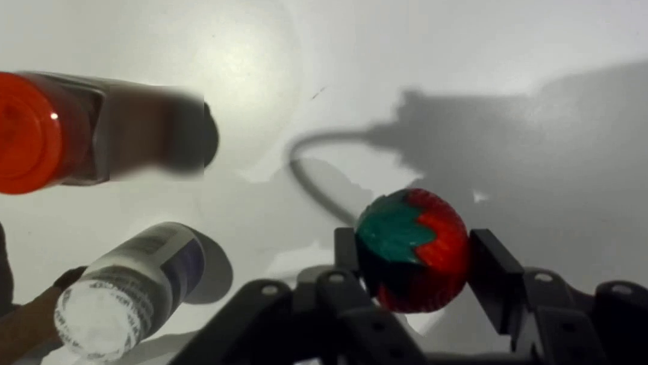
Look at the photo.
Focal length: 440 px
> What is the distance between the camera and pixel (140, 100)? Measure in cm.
22 centimeters.
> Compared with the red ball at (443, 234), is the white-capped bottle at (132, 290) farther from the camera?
Yes.
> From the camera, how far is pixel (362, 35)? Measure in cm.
25 centimeters.
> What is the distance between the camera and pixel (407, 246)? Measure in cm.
15 centimeters.
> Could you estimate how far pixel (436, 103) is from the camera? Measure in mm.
256 millimeters.
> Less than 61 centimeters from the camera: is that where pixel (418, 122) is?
Yes.
